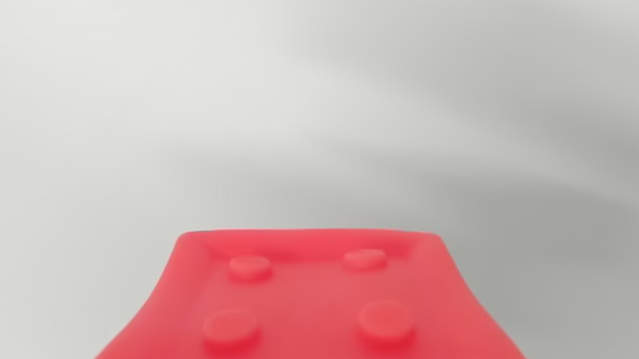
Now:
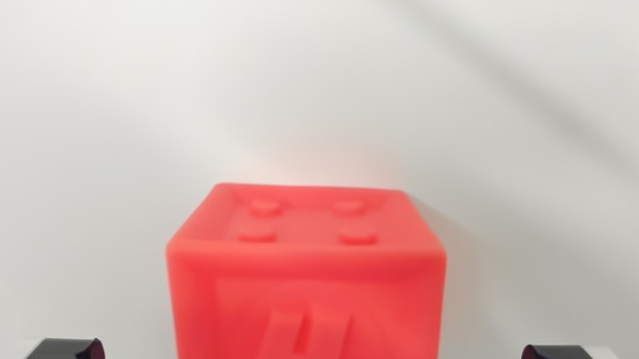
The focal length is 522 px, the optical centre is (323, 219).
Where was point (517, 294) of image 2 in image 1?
out of view
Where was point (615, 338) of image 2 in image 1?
out of view
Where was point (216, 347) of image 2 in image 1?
out of view
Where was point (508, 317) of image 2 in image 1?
out of view
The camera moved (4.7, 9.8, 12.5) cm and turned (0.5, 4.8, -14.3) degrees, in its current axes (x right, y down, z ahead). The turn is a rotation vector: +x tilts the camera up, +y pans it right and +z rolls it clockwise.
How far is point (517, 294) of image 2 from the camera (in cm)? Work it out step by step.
Same point in image 1: out of view, so can't triangulate
Estimated depth ≈ 15.3 cm
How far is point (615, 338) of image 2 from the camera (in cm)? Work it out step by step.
Same point in image 1: out of view, so can't triangulate
Estimated depth ≈ 15.7 cm
